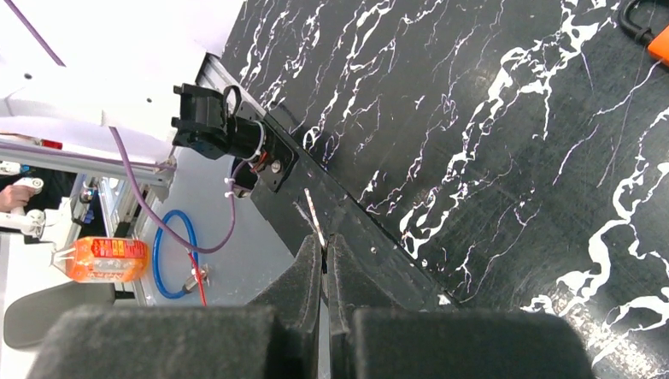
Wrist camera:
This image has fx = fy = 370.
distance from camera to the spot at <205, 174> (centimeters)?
72.7 centimetres

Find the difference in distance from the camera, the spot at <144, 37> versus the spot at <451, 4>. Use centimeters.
32.2 centimetres

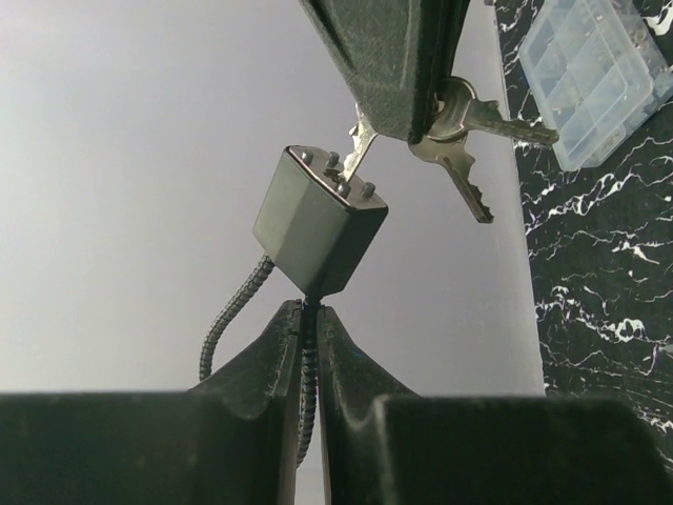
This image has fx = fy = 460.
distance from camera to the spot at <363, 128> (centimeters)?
11.8 centimetres

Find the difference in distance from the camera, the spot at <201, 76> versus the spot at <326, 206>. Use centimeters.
59.4 centimetres

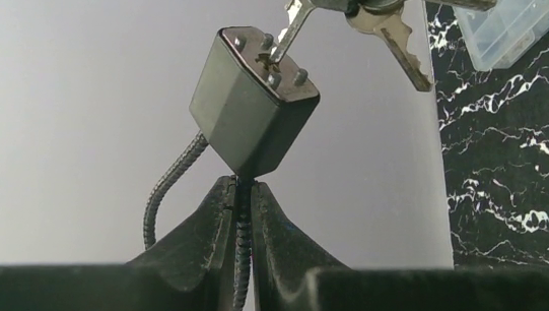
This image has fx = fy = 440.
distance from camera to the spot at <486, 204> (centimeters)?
62.2 centimetres

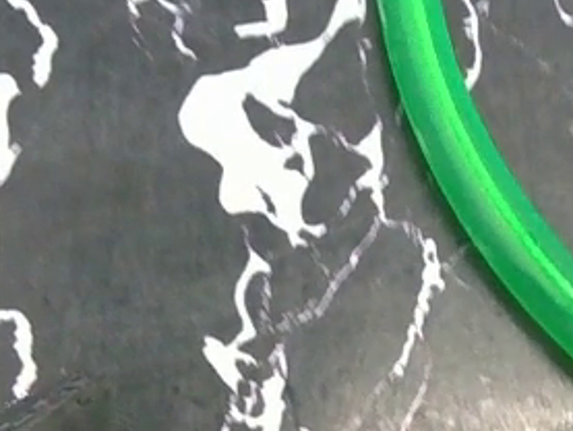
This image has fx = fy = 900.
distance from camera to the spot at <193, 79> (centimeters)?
18.7 centimetres

